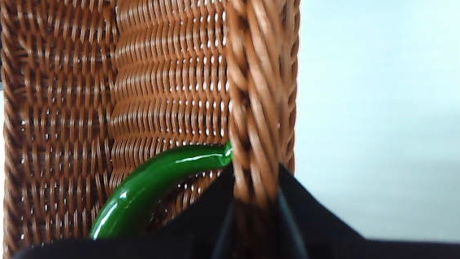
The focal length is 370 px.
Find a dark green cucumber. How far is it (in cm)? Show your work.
Location: (154, 187)
Edges: (89, 233), (211, 146)
Apparent size = √((211 − 89)² + (233 − 146)²) = 150 px
True size ≈ 7.2 cm
Distance = focal length × true size ÷ apparent size = 370 × 7.2 ÷ 150 = 17.8 cm
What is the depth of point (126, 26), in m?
0.24
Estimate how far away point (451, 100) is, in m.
0.28
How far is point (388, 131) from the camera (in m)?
0.29
